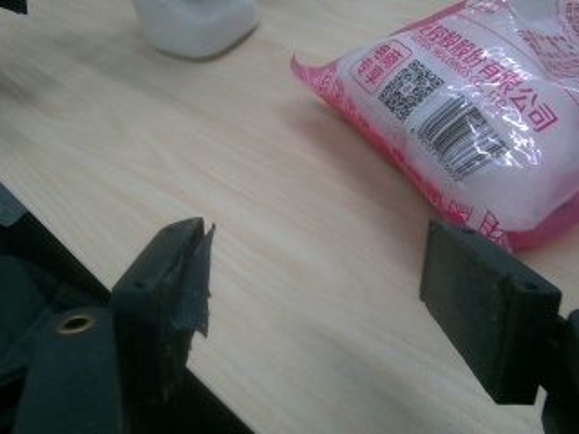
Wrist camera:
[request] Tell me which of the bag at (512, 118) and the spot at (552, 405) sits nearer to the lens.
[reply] the spot at (552, 405)
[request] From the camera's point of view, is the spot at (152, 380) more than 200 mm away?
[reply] no
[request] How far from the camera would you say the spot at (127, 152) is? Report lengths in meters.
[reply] around 0.229 m
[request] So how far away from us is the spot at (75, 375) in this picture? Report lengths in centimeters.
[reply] around 5.3 cm
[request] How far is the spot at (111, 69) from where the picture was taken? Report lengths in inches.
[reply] around 11.4 in
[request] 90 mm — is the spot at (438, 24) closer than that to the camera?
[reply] no
